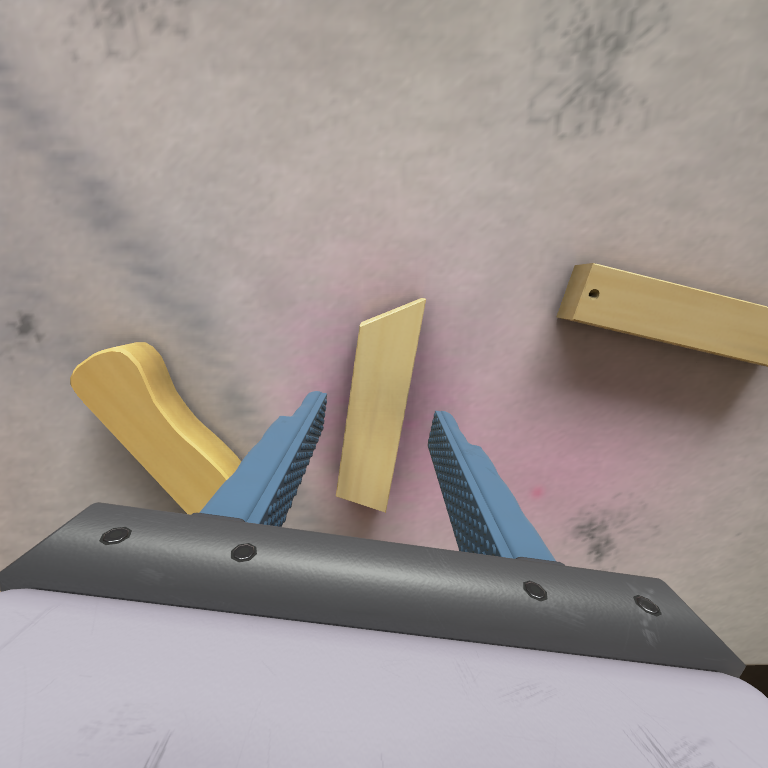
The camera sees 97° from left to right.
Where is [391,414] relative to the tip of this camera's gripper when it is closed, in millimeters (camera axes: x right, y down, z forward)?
(8, -2, 12)

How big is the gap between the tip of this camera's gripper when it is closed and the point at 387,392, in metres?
0.019

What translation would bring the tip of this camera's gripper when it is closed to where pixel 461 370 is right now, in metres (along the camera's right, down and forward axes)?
(0.058, -0.031, 0.030)

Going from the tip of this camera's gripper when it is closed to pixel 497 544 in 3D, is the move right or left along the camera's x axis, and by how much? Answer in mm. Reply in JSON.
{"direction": "right", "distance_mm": 36}

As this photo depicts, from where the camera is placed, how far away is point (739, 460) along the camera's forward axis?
0.260m

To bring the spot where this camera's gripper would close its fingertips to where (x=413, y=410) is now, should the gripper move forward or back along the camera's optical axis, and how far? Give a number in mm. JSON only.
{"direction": "forward", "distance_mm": 38}

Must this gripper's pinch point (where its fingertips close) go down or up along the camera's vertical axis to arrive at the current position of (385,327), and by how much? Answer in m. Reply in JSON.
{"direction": "up", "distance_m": 0.056}

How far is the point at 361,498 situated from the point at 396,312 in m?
0.130

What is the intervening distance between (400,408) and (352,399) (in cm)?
3.2

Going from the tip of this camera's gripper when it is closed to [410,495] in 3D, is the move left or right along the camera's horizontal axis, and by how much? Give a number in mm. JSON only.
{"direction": "right", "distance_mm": 24}

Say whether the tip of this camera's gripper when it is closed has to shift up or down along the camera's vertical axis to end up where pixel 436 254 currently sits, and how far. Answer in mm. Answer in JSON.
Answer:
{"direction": "up", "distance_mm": 105}

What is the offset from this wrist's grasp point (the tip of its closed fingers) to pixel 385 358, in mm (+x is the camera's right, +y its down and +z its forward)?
(4, -38, 2)

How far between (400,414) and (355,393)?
1.28 inches

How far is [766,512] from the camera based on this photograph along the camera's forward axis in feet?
0.897

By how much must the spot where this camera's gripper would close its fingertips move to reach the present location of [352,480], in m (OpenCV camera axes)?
(-0.018, 0.045, 0.025)

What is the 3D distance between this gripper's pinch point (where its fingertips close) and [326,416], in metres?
0.054

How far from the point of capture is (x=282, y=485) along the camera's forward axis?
0.111 metres

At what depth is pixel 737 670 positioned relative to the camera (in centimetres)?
6.0

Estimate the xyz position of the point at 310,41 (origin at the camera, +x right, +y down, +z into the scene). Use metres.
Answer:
(-0.040, -0.188, 0.185)

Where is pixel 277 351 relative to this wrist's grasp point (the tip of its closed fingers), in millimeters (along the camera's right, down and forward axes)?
(-70, -44, 24)
